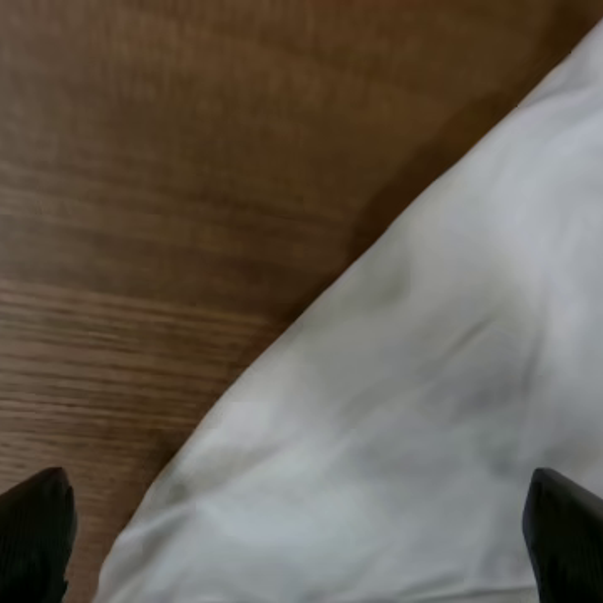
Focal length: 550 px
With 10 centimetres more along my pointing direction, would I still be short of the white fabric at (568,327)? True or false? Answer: false
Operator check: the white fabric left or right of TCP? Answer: right
